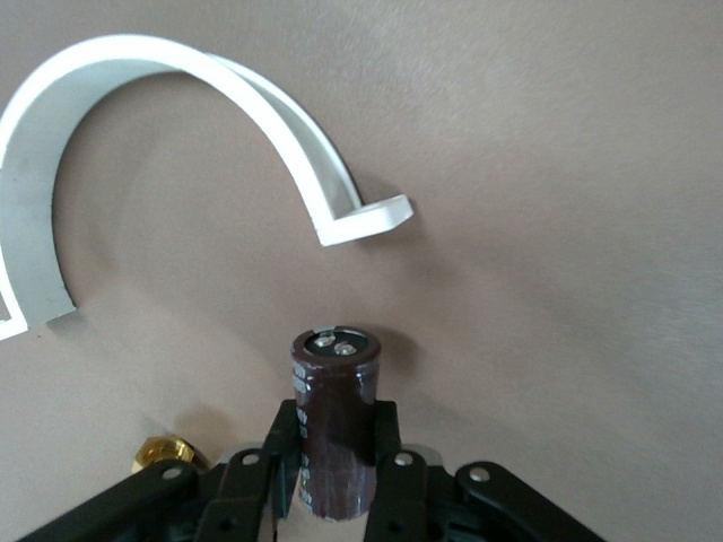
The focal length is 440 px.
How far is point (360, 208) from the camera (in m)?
0.155
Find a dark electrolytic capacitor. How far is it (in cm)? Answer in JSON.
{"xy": [334, 358], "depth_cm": 14.1}
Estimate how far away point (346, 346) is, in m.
0.150
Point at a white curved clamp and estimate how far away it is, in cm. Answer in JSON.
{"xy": [41, 117], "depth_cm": 16.7}
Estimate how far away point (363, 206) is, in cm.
15.9
